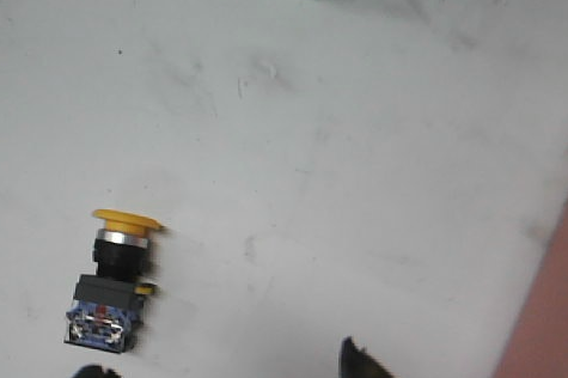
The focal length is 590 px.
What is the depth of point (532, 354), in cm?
27.5
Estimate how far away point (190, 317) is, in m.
0.338
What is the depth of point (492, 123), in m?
0.335
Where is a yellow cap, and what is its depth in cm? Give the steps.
Position in the image: (132, 224)
Edge pixels: (94, 216), (157, 229)
Size in pixels = √((157 - 94)² + (229 - 216)²) = 64 px
Real size ≈ 3.7 cm
Distance = focal length × real size / size in pixels = 590 × 3.7 / 64 = 34.1 cm
